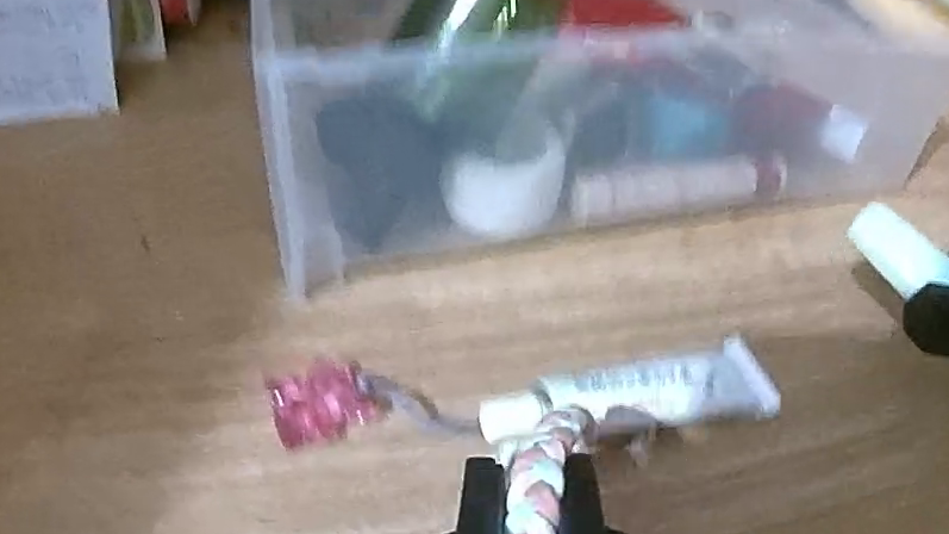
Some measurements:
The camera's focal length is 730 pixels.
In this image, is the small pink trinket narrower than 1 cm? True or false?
false
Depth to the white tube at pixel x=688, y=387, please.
18.5 cm
